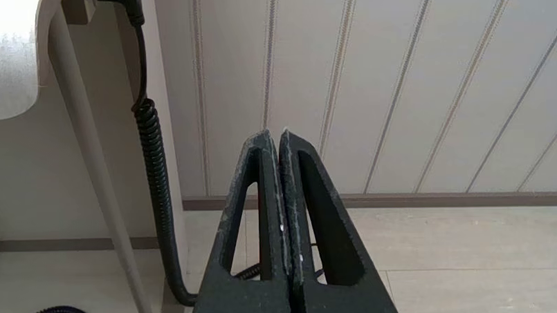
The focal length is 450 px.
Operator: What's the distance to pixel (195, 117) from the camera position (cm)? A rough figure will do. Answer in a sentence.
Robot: The distance between the lens and pixel (195, 117) is 91 cm.
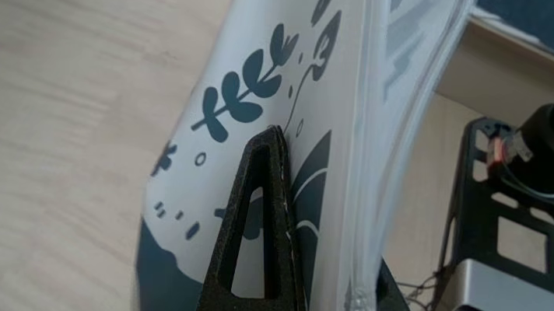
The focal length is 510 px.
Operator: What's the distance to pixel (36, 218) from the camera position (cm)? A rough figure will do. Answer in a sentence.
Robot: The distance between the lens and pixel (36, 218) is 25 cm.
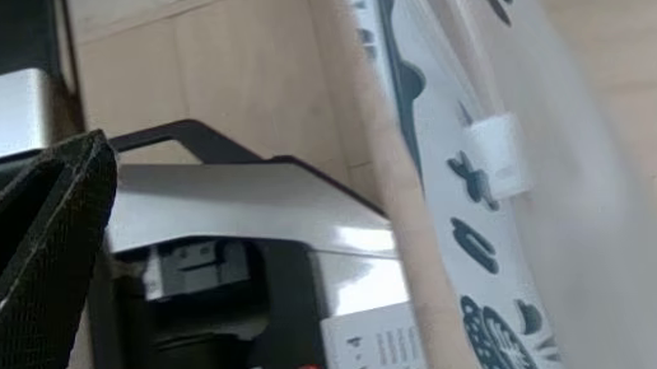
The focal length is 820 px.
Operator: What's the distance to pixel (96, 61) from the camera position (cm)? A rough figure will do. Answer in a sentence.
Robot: The distance between the lens and pixel (96, 61) is 126 cm.
